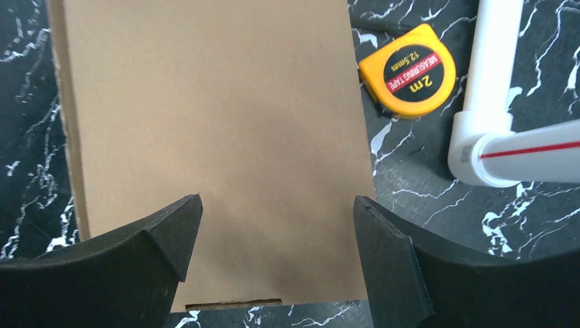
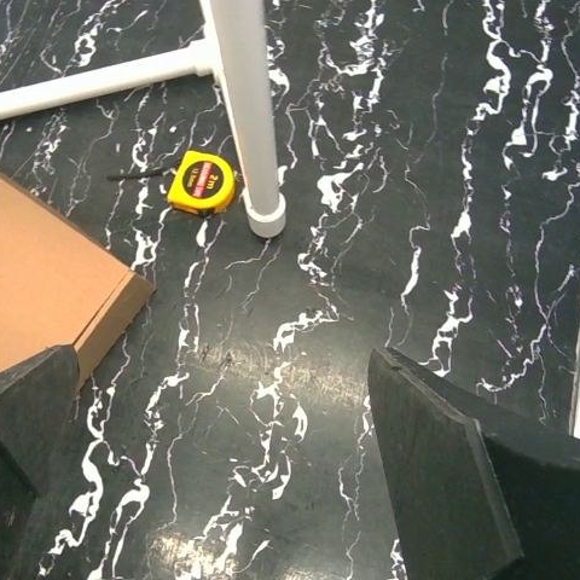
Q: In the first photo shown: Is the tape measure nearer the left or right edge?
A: Right
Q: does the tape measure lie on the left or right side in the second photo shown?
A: Left
